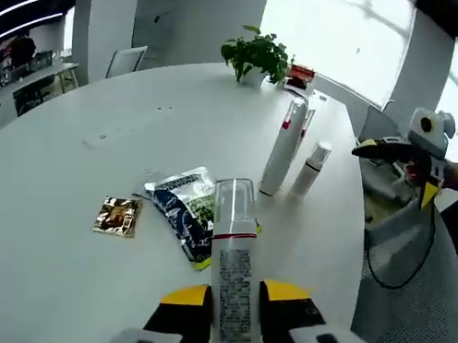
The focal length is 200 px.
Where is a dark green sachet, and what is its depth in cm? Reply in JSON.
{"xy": [185, 208], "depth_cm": 28.4}
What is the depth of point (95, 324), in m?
0.148
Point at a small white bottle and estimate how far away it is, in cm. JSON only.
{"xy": [310, 168], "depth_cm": 28.6}
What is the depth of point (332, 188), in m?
0.405
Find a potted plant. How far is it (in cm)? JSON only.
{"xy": [257, 56], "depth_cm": 75.3}
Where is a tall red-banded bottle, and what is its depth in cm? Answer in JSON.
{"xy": [282, 154], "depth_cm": 25.3}
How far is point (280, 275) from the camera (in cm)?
24.1
